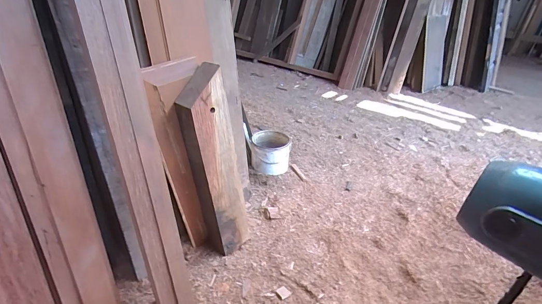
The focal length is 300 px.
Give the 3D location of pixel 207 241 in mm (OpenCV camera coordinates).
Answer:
(-209, 296, 976)

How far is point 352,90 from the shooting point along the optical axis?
2684mm

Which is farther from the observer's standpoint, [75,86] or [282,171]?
[282,171]

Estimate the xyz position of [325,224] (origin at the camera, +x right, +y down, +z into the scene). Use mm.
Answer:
(213, 282, 1156)

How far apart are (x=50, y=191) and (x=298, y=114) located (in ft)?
5.899

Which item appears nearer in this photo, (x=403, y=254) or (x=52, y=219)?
(x=52, y=219)

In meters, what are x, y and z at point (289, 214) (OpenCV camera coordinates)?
(0.075, 0.250, 1.176)

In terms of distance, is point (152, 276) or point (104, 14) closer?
point (104, 14)

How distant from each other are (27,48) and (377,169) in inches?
57.23

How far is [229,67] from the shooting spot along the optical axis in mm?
1027

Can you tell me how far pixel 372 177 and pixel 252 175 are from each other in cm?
61.2

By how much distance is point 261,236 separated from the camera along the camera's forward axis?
1.078 meters

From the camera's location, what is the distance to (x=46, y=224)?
23.37 inches

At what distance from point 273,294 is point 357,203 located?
0.586 meters

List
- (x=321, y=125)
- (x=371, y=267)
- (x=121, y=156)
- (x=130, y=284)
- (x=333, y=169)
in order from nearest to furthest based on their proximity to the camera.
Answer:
(x=121, y=156), (x=130, y=284), (x=371, y=267), (x=333, y=169), (x=321, y=125)

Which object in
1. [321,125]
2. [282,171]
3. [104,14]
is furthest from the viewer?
[321,125]

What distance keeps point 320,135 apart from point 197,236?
116.5cm

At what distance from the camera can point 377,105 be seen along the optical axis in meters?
2.416

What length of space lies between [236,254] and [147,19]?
28.84 inches

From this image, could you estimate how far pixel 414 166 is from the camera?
1.595 metres

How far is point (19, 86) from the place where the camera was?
0.509 meters

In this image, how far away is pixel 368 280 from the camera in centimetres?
94.3

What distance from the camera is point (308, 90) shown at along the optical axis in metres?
2.750
